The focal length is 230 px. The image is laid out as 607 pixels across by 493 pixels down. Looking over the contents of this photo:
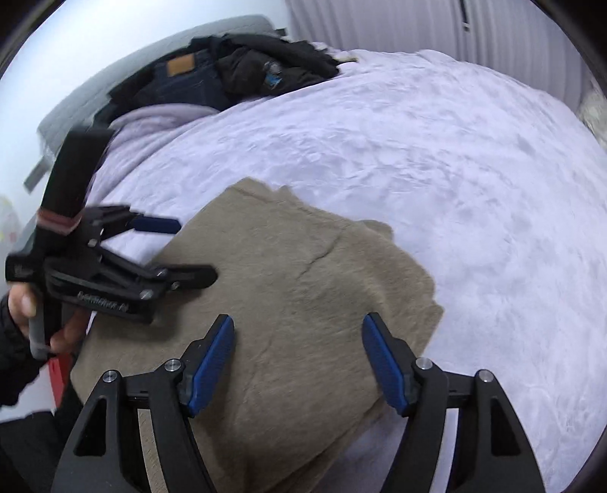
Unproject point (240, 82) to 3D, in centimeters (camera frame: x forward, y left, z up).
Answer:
(53.7, 16.9, 53.0)

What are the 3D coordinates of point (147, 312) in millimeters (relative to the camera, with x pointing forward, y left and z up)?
(128, 98, -35)

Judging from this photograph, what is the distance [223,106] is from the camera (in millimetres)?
617

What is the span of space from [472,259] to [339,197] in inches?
5.66

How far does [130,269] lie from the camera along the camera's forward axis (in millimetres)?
119

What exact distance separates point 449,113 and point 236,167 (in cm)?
39.7

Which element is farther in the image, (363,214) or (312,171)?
(312,171)

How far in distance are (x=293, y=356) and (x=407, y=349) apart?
2.23 inches

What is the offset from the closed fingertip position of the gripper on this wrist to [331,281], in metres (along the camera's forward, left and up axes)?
(0.002, -0.019, 0.023)

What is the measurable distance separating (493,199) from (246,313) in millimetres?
258

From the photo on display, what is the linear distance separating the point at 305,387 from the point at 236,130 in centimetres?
51.5

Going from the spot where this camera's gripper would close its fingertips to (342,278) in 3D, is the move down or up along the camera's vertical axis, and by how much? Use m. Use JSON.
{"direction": "up", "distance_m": 0.025}

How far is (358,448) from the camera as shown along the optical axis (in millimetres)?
95

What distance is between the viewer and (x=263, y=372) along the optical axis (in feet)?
0.357

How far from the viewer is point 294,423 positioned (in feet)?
0.294

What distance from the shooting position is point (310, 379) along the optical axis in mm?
103

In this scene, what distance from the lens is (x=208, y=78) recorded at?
549mm

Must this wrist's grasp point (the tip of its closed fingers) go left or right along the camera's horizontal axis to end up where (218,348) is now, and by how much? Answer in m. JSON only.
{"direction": "left", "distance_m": 0.035}

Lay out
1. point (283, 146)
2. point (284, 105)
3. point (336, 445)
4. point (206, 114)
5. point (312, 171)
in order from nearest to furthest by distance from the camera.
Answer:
point (336, 445) < point (312, 171) < point (283, 146) < point (284, 105) < point (206, 114)

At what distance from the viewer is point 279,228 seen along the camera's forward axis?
0.175 metres

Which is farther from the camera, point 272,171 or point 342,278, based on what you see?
point 272,171

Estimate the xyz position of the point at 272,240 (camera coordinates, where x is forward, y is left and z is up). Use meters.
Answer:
(0.169, 0.018, 0.013)

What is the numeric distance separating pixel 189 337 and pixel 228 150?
360 mm

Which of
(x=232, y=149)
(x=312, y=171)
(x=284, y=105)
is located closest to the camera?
(x=312, y=171)

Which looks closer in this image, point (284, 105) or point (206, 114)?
point (284, 105)

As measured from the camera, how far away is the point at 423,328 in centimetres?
10.6

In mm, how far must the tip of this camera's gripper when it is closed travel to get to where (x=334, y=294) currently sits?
26
